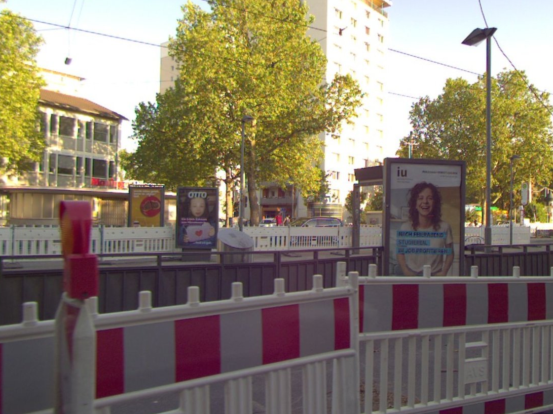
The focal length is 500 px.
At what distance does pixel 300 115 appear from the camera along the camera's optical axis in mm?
37521

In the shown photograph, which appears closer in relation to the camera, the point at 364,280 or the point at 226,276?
the point at 226,276

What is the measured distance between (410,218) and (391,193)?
1.60ft

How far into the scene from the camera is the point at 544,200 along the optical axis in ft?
213

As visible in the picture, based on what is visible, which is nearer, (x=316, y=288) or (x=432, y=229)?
(x=316, y=288)

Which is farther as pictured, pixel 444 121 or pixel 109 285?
pixel 444 121

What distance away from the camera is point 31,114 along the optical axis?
134ft

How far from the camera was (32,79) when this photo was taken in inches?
1552

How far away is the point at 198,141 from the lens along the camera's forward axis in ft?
120

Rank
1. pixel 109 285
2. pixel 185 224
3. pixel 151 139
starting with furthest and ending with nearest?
pixel 151 139 → pixel 185 224 → pixel 109 285

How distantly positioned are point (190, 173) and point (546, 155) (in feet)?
118

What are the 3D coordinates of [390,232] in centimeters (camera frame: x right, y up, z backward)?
(179, -38, -763)

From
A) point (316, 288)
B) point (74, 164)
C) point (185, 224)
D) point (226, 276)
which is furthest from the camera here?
point (74, 164)

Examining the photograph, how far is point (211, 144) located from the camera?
3806 cm

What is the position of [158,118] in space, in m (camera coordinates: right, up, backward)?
(-9.82, 7.22, -43.35)

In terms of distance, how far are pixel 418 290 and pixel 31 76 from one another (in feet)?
129

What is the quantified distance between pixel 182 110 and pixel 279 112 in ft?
25.9

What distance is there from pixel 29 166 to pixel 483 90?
41.2 meters

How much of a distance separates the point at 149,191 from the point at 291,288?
16.0m

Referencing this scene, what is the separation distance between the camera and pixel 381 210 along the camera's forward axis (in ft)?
25.0

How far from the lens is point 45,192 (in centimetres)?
3135

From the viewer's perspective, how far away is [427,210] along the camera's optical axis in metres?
7.70

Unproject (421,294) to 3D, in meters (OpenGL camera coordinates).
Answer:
(2.29, -1.33, -7.70)
